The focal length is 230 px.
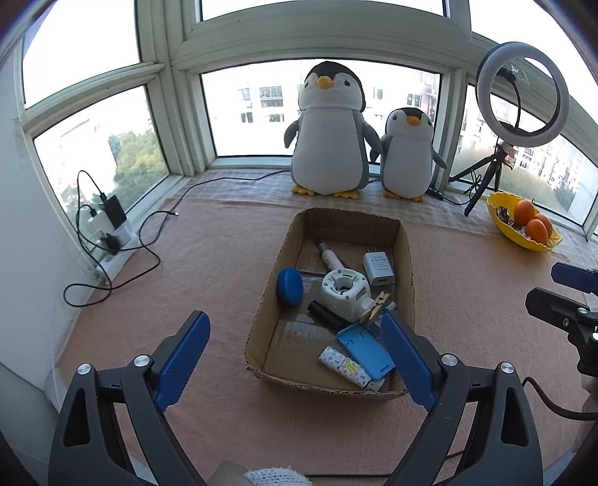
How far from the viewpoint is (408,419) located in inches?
7.41

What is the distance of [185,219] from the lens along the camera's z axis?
0.488 metres

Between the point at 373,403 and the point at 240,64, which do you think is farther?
the point at 240,64

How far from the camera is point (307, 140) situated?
452 mm

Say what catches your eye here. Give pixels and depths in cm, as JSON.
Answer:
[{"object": "patterned tube", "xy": [346, 366], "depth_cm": 23.3}, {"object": "cardboard box", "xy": [269, 311], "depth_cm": 27.2}, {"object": "blue disc", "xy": [290, 287], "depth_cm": 29.3}]

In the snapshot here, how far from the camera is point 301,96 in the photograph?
411 millimetres

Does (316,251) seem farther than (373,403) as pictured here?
Yes

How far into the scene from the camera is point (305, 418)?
20.7cm

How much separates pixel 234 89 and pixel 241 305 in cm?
57.0

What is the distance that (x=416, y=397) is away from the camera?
0.210 ft

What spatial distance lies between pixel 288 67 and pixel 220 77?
0.655 feet

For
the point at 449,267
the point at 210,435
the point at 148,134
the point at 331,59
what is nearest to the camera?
the point at 210,435

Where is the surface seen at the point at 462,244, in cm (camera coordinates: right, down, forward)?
(34.4, -1.0, 37.8)

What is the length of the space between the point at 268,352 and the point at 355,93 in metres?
0.486

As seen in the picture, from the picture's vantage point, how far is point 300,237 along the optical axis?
1.251 feet

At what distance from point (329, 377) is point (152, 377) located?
0.731ft

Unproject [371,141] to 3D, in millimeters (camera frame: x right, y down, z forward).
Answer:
(169, -234, 445)

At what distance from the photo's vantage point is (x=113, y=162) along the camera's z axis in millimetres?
408
